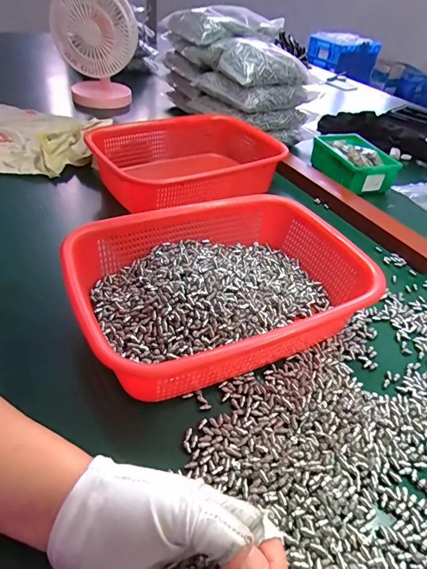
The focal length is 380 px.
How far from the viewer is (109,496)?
0.650ft

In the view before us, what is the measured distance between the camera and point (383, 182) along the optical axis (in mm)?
664

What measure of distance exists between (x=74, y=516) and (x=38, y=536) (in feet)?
0.126

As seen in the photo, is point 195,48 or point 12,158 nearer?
point 12,158

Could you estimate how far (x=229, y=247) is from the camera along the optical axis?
0.476m

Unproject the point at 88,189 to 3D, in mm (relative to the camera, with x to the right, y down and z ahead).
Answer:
(-201, -152, 607)

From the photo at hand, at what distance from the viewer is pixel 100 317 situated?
0.379 m

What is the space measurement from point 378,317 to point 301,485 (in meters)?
0.227

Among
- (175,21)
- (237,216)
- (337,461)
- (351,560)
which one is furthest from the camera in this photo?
(175,21)

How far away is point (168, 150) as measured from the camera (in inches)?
27.81

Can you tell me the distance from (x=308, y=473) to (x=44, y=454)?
182 millimetres

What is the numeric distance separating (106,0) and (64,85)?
796 mm

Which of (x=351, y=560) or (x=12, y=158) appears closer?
(x=351, y=560)

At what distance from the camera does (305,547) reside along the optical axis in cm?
24.7

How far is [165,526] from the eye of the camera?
0.609 ft

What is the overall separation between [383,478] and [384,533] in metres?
0.037

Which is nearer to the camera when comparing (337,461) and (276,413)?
(337,461)

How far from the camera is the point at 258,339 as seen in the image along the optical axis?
0.971 feet

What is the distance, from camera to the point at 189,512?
185 millimetres

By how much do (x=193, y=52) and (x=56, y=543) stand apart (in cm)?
81.4

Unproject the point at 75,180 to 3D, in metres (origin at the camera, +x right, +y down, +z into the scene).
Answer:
(-0.229, -0.173, 0.627)

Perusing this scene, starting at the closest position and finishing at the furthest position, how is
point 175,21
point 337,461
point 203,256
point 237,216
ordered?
1. point 337,461
2. point 203,256
3. point 237,216
4. point 175,21

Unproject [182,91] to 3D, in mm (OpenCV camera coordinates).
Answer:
(-76, -468, 916)
